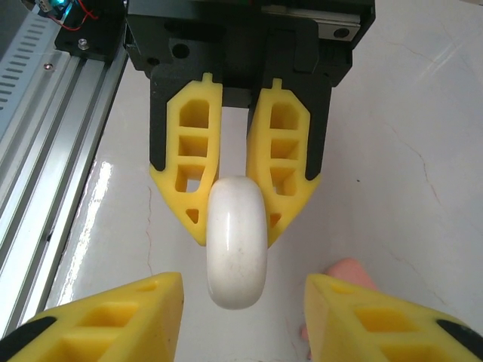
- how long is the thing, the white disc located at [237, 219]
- About 44 mm, I think.
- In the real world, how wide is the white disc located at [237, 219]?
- I'd estimate 19 mm.
